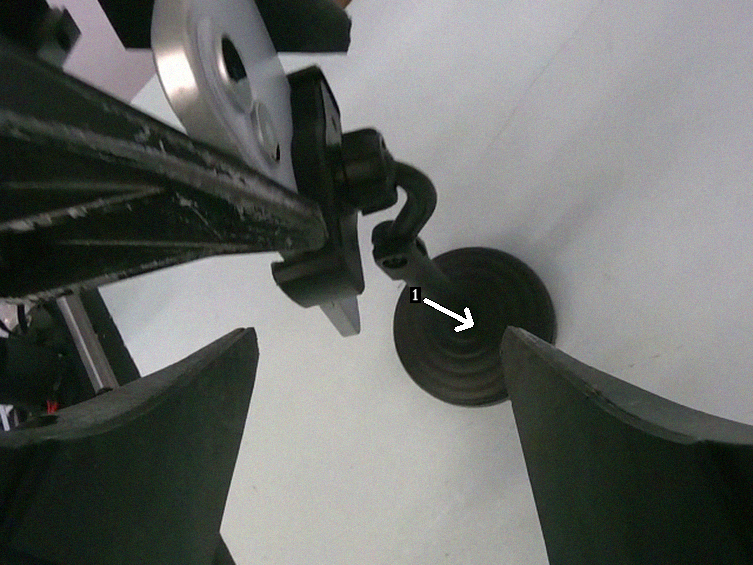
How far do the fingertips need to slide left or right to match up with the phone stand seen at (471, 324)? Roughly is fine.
6 cm right.

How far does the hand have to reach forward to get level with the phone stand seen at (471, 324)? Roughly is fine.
10 cm.

